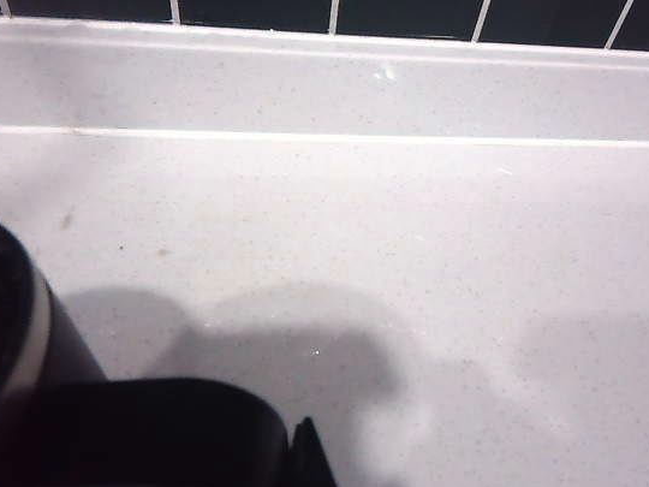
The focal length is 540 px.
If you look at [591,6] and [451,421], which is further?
[591,6]

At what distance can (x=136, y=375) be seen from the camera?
0.207 m

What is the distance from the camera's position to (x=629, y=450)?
0.206 meters

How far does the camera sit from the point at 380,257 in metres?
0.257

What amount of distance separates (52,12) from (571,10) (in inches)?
10.20

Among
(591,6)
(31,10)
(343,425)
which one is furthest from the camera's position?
(591,6)

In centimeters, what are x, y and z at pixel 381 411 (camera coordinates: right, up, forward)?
(2.2, -6.3, 20.7)

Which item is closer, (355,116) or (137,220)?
(137,220)

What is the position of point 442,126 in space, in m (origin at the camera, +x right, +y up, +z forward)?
(0.068, 0.067, 0.312)

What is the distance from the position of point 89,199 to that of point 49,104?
59mm

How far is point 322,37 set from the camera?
279mm

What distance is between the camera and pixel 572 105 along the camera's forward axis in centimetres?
30.9

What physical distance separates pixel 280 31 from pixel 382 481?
0.696 feet

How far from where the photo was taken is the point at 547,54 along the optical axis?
0.293 m

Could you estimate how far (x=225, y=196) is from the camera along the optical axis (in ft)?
0.898

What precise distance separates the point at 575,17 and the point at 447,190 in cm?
11.3

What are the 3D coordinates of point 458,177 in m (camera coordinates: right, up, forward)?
(0.074, 0.037, 0.301)

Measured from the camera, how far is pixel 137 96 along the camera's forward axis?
28.2 centimetres

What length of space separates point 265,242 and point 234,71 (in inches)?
3.54

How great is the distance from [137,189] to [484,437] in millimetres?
193

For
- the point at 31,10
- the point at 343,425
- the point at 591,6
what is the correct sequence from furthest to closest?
the point at 591,6 > the point at 31,10 > the point at 343,425

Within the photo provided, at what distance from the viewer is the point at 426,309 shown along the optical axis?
0.240 m

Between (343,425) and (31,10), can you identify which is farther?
(31,10)
